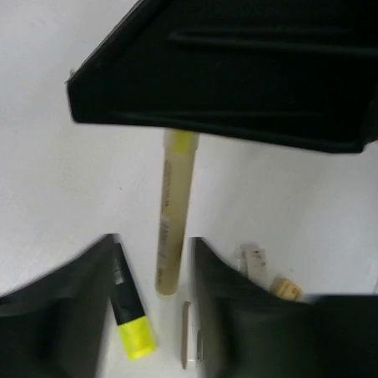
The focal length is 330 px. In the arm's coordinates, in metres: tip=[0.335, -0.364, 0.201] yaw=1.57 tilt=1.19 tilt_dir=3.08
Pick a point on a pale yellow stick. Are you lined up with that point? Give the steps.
Pale yellow stick: pixel (172, 200)
Spot straight below the gripper: (152, 242)
Gap right in the image ≈ 0.003 m
Gap up in the image ≈ 0.009 m
Image right, in the arm's axes = (cos(yaw), sin(yaw)) = (cos(1.57), sin(1.57)) = (0.001, 1.000)
Image up, in the arm's axes = (-sin(yaw), cos(yaw)) = (-1.000, 0.001)
Move = gap right · image right + gap up · image up = 0.003 · (0.001, 1.000) + 0.009 · (-1.000, 0.001) = (-0.009, 0.003) m
New position = tip + move = (0.335, -0.364) + (-0.009, 0.003) = (0.326, -0.361) m
Length of the move = √((-0.009)² + 0.003²) = 0.009 m
Lined up (within 0.02 m)? 0.009 < 0.02, so yes
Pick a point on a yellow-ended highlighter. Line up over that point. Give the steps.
Yellow-ended highlighter: pixel (128, 313)
Spot straight below the gripper: (152, 242)
Gap right in the image ≈ -0.002 m
Gap up in the image ≈ -0.034 m
Image right, in the arm's axes = (cos(yaw), sin(yaw)) = (cos(1.57), sin(1.57)) = (0.001, 1.000)
Image up, in the arm's axes = (-sin(yaw), cos(yaw)) = (-1.000, 0.001)
Move = gap right · image right + gap up · image up = -0.002 · (0.001, 1.000) + (-0.034) · (-1.000, 0.001) = (0.034, -0.002) m
New position = tip + move = (0.335, -0.364) + (0.034, -0.002) = (0.369, -0.366) m
Length of the move = √(0.034² + (-0.002)²) = 0.034 m
Already lined up (within 0.02 m)? 0.034 ≥ 0.02, so no
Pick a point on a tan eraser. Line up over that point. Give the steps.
Tan eraser: pixel (284, 289)
Spot straight below the gripper: (152, 242)
Gap right in the image ≈ 0.151 m
Gap up in the image ≈ -0.012 m
Image right, in the arm's axes = (cos(yaw), sin(yaw)) = (cos(1.57), sin(1.57)) = (0.001, 1.000)
Image up, in the arm's axes = (-sin(yaw), cos(yaw)) = (-1.000, 0.001)
Move = gap right · image right + gap up · image up = 0.151 · (0.001, 1.000) + (-0.012) · (-1.000, 0.001) = (0.012, 0.151) m
New position = tip + move = (0.335, -0.364) + (0.012, 0.151) = (0.347, -0.213) m
Length of the move = √(0.012² + 0.151²) = 0.151 m
Already lined up (within 0.02 m)? 0.151 ≥ 0.02, so no
